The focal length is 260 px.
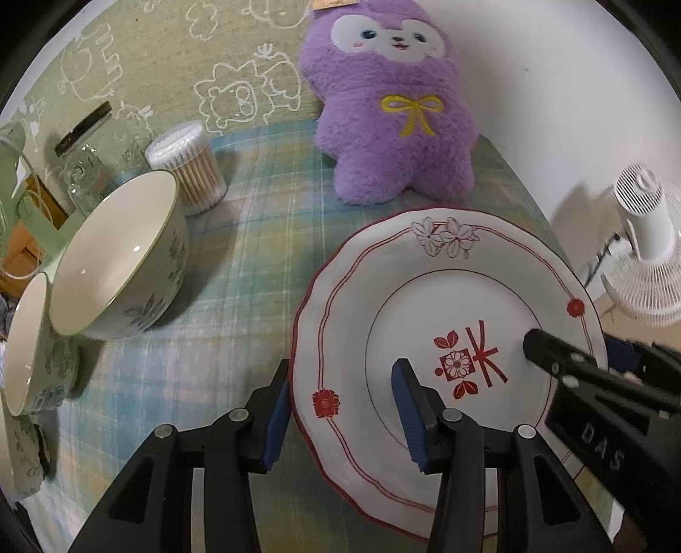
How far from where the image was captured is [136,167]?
0.837 feet

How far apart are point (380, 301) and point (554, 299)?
110mm

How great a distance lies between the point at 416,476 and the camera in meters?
0.092

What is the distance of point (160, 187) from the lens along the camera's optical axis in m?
0.128

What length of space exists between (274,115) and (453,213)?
24.5 cm

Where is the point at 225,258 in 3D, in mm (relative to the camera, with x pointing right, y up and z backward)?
(-86, 28, -177)

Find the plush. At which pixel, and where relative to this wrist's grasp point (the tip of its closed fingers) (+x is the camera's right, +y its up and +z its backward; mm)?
(396,106), offset (35, 159, -6)

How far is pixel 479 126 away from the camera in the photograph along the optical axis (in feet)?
0.848

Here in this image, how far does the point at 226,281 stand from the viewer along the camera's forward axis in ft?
0.548

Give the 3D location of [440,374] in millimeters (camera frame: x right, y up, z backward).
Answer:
(50, -41, -125)

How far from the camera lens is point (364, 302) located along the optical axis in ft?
0.433

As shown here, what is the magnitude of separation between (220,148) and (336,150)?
0.566 ft

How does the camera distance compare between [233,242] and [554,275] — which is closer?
[554,275]

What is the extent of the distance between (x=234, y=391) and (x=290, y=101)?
11.61 inches

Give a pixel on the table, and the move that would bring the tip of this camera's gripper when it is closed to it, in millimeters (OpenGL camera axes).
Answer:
(256, 255), offset (-61, 63, -45)

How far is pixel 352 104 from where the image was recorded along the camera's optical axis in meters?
0.143

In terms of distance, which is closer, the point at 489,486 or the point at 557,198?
the point at 489,486

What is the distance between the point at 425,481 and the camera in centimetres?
9.0

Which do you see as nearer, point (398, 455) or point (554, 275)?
point (398, 455)
